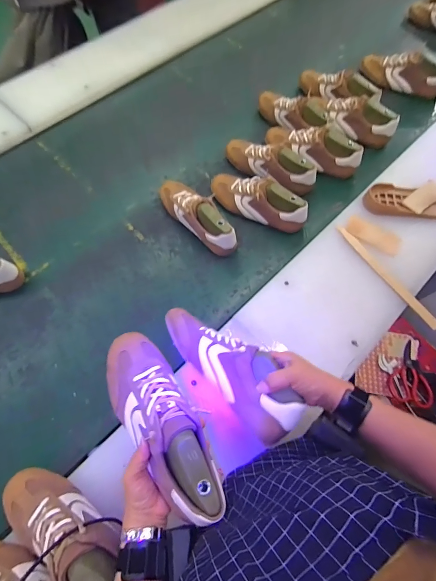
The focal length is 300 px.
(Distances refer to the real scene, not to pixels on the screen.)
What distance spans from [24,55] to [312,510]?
235.7cm

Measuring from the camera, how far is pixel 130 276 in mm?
747

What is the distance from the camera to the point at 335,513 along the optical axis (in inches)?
9.27

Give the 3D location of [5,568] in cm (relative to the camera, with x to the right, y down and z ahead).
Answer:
(-30.2, 39.5, 42.9)

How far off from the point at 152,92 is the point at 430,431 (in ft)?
3.91

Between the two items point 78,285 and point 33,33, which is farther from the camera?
point 33,33

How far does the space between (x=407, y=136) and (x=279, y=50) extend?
0.60 m

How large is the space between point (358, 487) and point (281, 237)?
63.3cm

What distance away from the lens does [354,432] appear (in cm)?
41.4

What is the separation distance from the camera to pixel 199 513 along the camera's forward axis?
363mm

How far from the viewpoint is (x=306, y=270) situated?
26.56 inches

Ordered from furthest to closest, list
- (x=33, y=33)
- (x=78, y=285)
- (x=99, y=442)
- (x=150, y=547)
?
(x=33, y=33) > (x=78, y=285) > (x=99, y=442) > (x=150, y=547)

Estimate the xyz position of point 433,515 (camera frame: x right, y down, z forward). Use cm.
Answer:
(14.5, 15.1, 20.3)

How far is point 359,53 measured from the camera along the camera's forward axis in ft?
3.75

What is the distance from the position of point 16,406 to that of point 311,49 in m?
1.51

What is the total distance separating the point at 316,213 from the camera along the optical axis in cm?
83.1

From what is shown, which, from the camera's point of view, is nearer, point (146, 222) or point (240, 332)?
point (240, 332)

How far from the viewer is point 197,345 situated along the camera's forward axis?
1.617 ft

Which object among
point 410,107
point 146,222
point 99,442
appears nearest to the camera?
point 99,442

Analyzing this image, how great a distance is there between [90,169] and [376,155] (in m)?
0.87

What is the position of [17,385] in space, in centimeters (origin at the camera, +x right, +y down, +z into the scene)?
(-42.0, 19.9, 63.4)

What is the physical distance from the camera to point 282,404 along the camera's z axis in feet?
1.47
